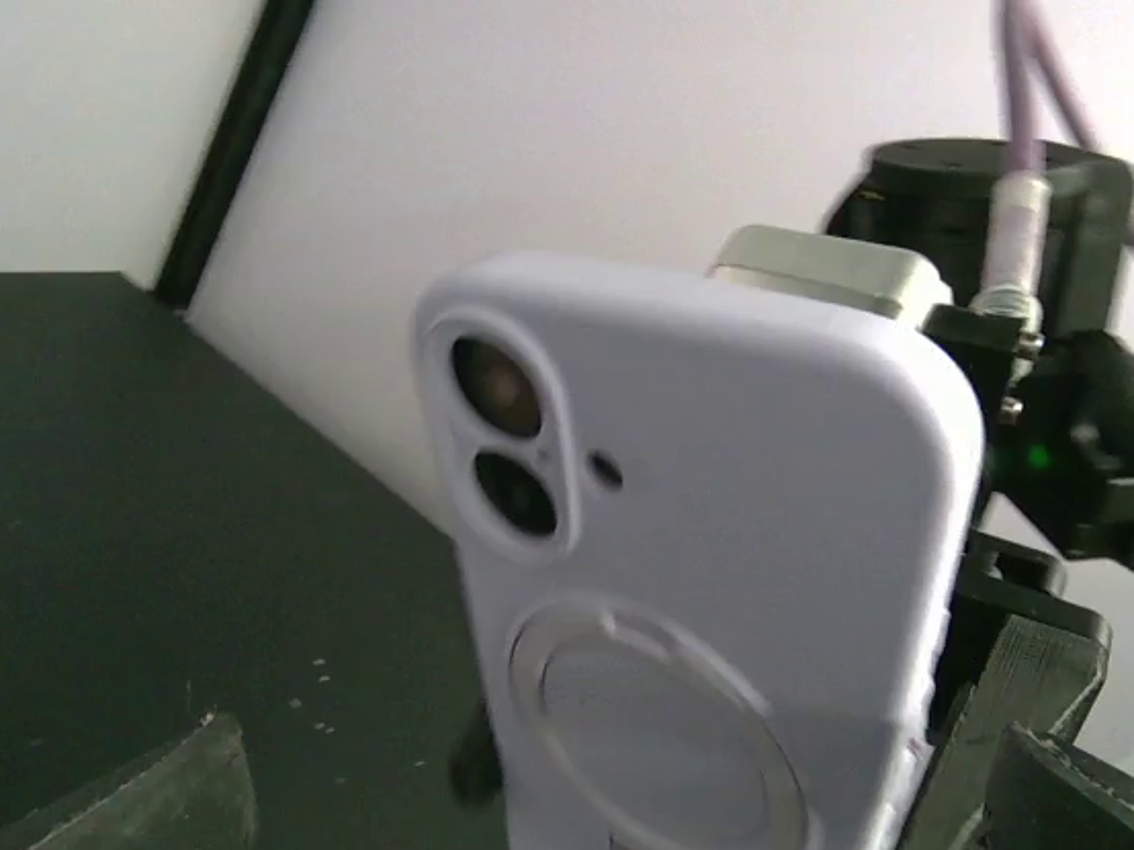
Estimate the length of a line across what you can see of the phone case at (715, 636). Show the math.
Actual span ≈ 7.0 cm
Edges: (465, 585), (930, 680)
Apparent span = √((930 − 465)² + (680 − 585)²) = 475 px
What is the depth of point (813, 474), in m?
0.09
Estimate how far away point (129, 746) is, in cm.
41.3
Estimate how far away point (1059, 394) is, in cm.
23.9
